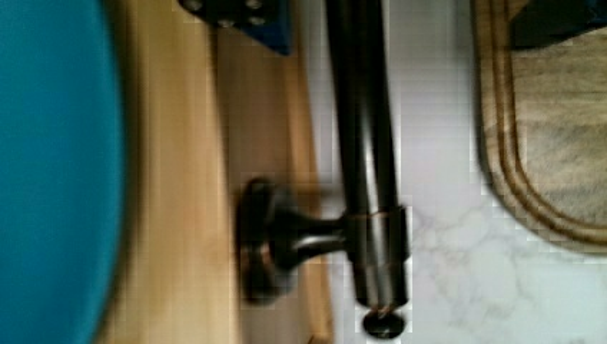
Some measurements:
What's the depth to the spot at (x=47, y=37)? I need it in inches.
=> Roughly 5.3 in from the viewpoint.
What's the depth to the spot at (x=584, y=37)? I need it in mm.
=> Around 205 mm.
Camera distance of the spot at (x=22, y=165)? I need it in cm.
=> 14.8 cm.
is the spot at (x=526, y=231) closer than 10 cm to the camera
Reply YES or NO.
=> NO
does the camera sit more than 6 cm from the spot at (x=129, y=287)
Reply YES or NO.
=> YES
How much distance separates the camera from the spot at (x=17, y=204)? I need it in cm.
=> 15.0 cm from the camera.
